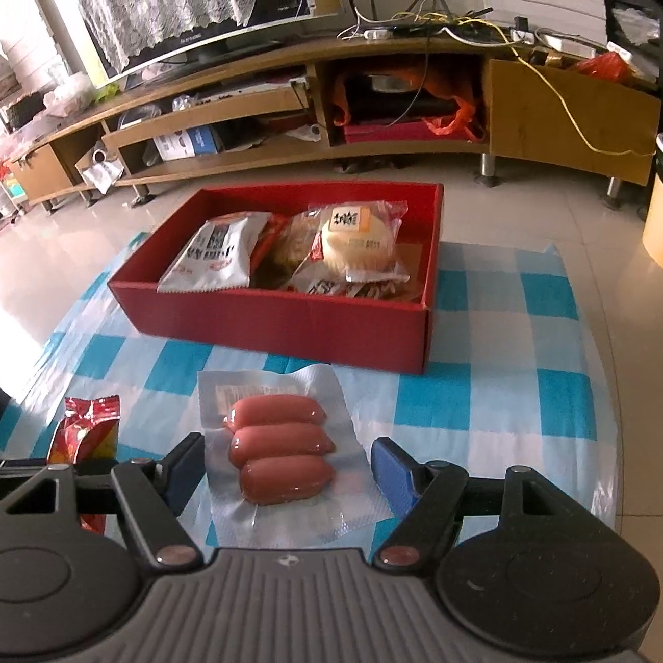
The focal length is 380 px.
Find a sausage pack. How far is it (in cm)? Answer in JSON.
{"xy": [290, 480], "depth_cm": 12.4}
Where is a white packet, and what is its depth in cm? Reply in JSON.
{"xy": [353, 503], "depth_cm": 12.4}
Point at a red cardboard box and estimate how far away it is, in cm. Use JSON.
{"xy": [333, 330], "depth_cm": 26.6}
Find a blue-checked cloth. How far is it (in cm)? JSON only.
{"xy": [512, 387], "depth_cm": 24.9}
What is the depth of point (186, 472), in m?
0.114
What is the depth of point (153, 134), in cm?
92.6
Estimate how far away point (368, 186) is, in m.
0.352
